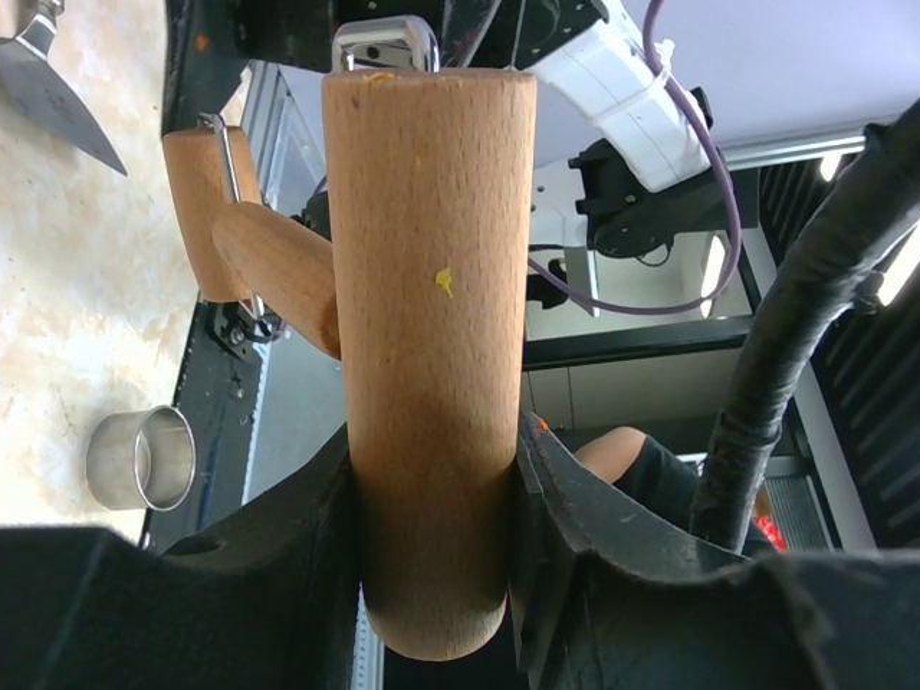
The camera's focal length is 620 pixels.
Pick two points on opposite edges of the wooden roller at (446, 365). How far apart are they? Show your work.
Real span ≈ 2.9 cm
Edge pixels: (344, 365), (519, 365)
Span in pixels = 519 - 344 = 175 px
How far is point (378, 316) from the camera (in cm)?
9.5
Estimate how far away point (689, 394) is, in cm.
490.4
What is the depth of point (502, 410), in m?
0.104
